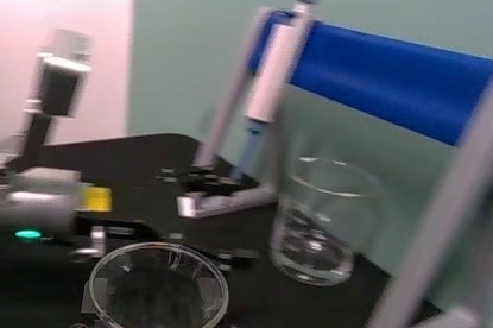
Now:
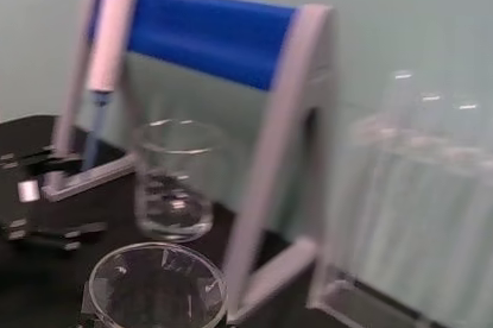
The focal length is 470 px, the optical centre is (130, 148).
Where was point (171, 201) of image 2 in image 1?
[309, 241]
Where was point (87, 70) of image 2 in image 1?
[243, 98]
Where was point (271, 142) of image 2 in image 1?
[451, 199]
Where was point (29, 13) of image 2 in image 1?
[178, 36]
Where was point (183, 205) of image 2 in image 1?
[320, 247]
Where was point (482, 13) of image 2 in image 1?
out of view
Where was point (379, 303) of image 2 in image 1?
out of view
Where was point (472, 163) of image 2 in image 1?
out of view
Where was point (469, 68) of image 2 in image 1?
out of view
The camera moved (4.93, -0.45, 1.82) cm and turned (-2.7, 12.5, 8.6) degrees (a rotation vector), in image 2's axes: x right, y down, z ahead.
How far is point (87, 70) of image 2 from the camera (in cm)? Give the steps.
Match in image 1: (243, 98)
Lens distortion: small
Without the rotation = (243, 98) rotated by (2.7, -12.5, -8.6) degrees = (129, 69)
Shift in x = 129 - 87 = 42 px
Pixels from centre = 129 - 130 = -1 px
Depth = (focal length * move right - pixels from centre * move ahead) / shift = (470 * 4.93 - (-1) * 1.82) / 42 = (2317.1 - (-1.82)) / 42 = 2318.92 / 42 = 55.2 cm
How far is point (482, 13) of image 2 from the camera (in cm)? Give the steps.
Match in image 1: out of view, so can't triangulate
Estimated depth ≈ 34.3 cm
